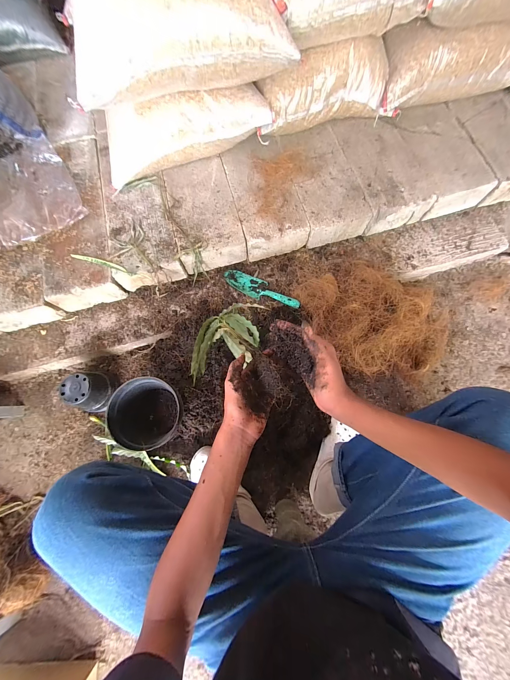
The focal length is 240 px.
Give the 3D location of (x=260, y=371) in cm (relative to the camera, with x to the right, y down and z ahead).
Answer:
(1.0, 5.2, 40.4)

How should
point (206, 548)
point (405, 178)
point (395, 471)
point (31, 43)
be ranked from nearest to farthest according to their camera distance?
point (206, 548) < point (395, 471) < point (405, 178) < point (31, 43)

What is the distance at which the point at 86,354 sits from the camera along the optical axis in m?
0.78

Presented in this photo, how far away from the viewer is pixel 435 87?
76.3cm

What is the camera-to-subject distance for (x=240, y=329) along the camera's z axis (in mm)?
601

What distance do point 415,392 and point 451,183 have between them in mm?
663

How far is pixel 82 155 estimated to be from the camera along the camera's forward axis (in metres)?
0.87

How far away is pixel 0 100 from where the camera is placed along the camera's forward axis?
0.83m

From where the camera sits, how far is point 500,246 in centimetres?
80.5

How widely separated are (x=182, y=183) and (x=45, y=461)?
0.97m

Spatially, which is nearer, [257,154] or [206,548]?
[206,548]

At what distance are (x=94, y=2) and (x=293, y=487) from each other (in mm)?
1191

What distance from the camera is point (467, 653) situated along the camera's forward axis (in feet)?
1.99

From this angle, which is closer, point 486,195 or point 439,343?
point 439,343

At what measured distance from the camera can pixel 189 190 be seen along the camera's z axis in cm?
80.2

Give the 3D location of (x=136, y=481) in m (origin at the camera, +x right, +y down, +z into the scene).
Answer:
(-0.184, 0.220, 0.380)

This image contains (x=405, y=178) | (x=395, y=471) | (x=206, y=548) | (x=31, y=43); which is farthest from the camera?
(x=31, y=43)

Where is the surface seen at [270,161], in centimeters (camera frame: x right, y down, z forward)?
(5.0, -58.2, 79.7)

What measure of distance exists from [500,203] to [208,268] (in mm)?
1037

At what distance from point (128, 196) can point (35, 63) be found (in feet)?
3.07

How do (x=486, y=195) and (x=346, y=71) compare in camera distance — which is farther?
(x=486, y=195)

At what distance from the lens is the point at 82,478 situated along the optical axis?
1.138 feet

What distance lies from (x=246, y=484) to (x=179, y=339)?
1.500 feet
